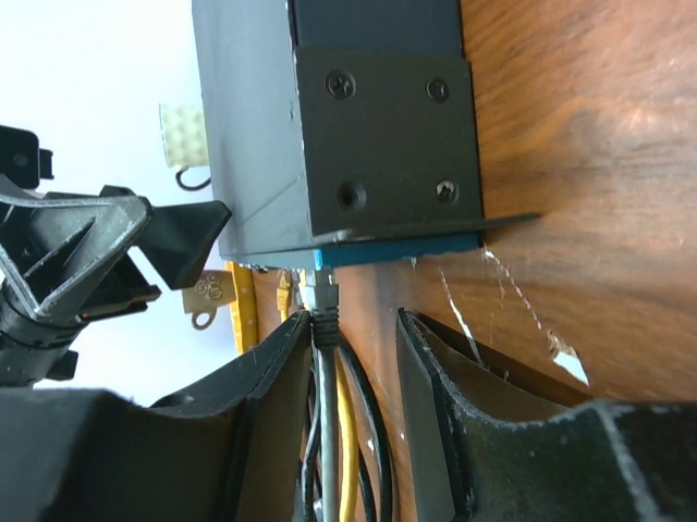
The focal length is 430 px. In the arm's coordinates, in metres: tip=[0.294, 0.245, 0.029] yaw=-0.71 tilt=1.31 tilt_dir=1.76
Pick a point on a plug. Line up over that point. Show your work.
Plug: pixel (319, 289)
Going straight down, the gripper lands at: (353, 319)
Error right in the image ≈ 0.003 m
Error up in the image ≈ 0.012 m
Image right, in the arm's axes = (cos(yaw), sin(yaw)) = (cos(-0.71), sin(-0.71)) = (0.758, -0.652)
Image up, in the arm's axes = (-sin(yaw), cos(yaw)) = (0.652, 0.758)
Move = error right × image right + error up × image up = 0.003 × (0.758, -0.652) + 0.012 × (0.652, 0.758) = (0.010, 0.007) m
Goal = tip + move = (0.294, 0.245) + (0.010, 0.007) = (0.304, 0.252) m
Length of the move = √(0.010² + 0.007²) = 0.012 m
Lined up before moving (within 0.02 m)? 0.012 < 0.02, so yes
